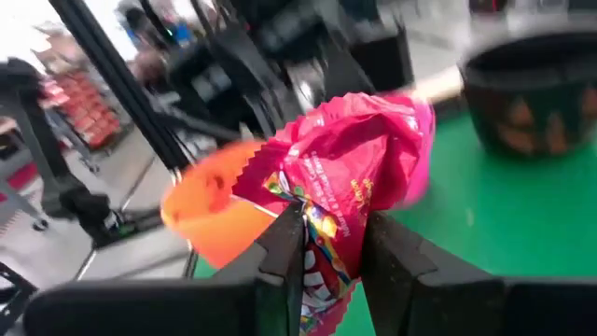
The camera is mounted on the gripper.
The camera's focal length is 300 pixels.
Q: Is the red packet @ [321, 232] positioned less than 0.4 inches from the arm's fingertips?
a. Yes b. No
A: b
